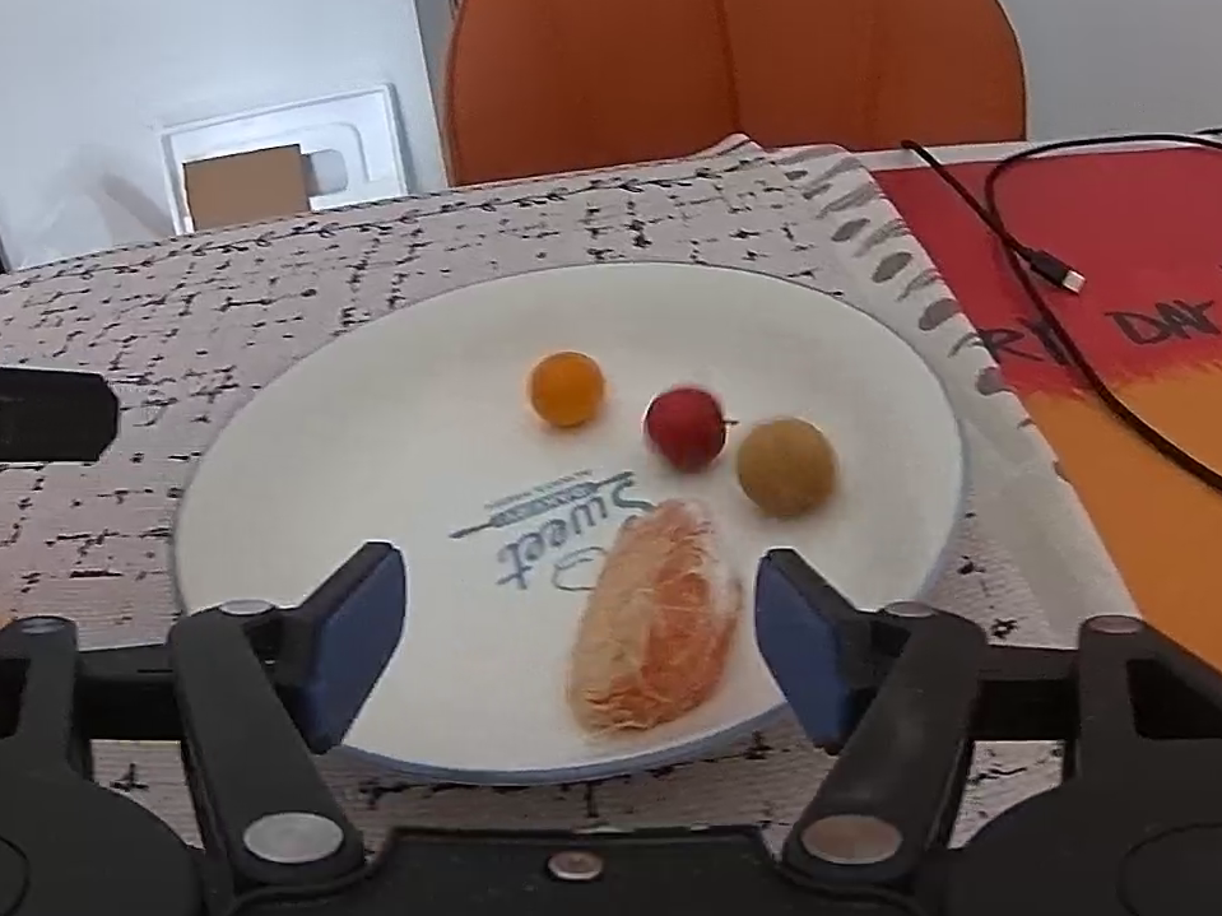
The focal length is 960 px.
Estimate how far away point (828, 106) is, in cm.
77.5
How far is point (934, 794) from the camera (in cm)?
6.0
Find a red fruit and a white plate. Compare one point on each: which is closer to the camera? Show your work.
Red fruit: pixel (686, 423), depth ~ 26.9 cm
White plate: pixel (403, 436), depth ~ 30.1 cm
Depths: 26.9 < 30.1
Closer: red fruit
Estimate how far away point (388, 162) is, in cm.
173.5
